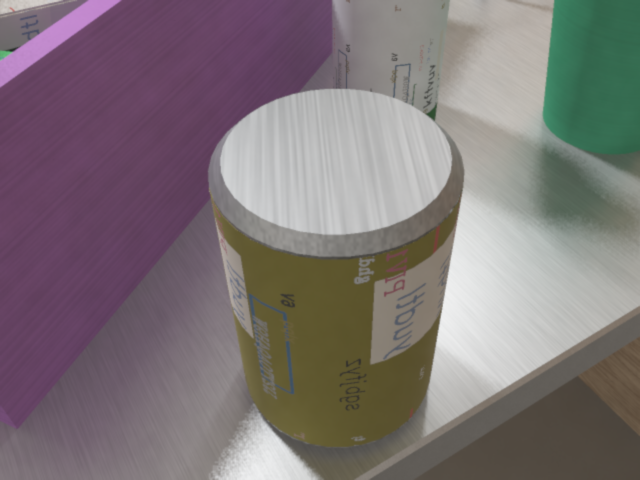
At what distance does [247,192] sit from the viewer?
0.180 meters

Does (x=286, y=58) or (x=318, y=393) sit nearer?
(x=318, y=393)

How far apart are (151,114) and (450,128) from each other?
17.8cm

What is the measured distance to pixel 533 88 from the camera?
0.406m

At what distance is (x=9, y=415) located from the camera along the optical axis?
9.74 inches

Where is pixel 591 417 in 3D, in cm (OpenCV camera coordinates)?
(42.1, 27.5, 103.3)

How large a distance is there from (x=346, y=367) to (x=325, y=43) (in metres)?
0.277

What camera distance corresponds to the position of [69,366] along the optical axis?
0.896ft

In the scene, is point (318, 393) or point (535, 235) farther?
point (535, 235)

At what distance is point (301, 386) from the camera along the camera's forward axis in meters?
0.215

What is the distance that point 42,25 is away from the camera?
322 mm

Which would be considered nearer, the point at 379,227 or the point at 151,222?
the point at 379,227

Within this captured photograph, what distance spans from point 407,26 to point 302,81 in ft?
0.343

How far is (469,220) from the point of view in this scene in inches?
12.89

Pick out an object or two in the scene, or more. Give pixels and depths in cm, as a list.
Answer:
- can (337, 258): 16.9 cm

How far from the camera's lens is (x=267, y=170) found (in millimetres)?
186

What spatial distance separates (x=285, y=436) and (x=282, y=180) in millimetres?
112

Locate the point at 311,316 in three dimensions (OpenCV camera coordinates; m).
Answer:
(-0.002, 0.021, 0.187)
